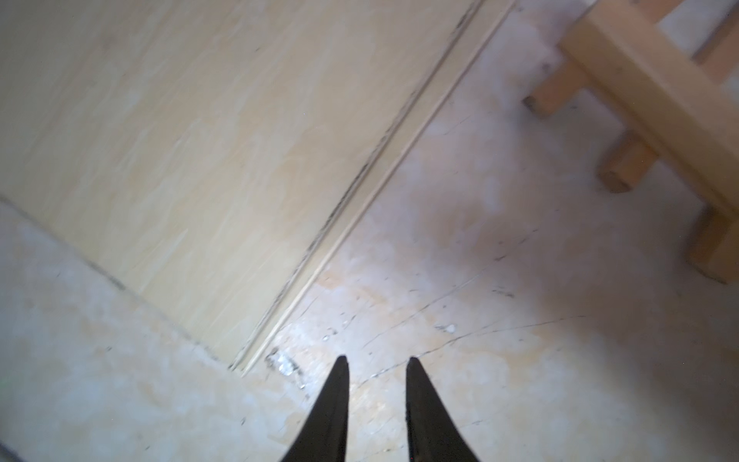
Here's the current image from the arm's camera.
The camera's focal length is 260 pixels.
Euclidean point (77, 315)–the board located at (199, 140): 140 mm
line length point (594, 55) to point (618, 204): 100 mm
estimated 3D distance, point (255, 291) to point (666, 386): 305 mm
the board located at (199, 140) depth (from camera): 172 mm
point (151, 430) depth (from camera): 177 mm
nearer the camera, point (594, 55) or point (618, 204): point (594, 55)
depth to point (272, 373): 179 mm
